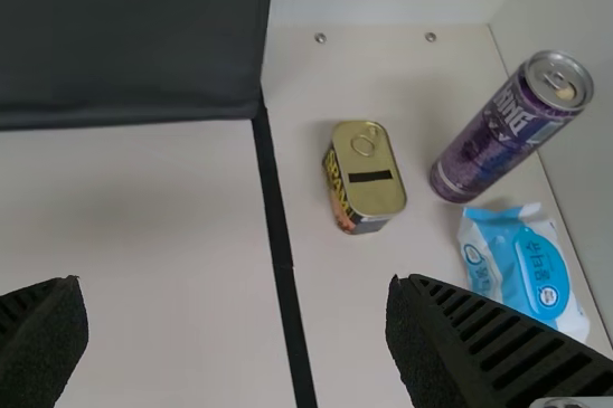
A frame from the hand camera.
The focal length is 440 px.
Mirror this picture across its horizontal midline: is the wet wipes pack now right or left of centre?
Answer: right
Which way should the wet wipes pack slide to reach the farther side edge of the photo, right or left?
Answer: left
